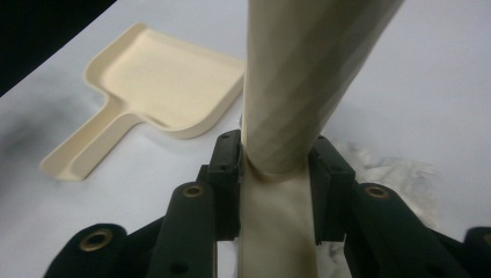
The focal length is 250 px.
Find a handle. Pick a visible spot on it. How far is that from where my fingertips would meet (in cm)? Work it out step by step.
Where the fingertips would meet: pixel (265, 153), depth ≈ 11.2 cm
Handle: pixel (71, 162), depth ≈ 20.5 cm
Forward = object depth - fingertip depth = 20.5 - 11.2 = 9.3 cm
Right of the fingertips ≈ -15.1 cm
Down from the fingertips ≈ 1.3 cm
Distance = sqrt(forward^2 + right^2 + down^2) = sqrt(9.3^2 + (-15.1)^2 + 1.3^2) = 17.8 cm
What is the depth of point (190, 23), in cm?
30.1
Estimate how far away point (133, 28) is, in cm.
29.7
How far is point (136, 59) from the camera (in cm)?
28.5
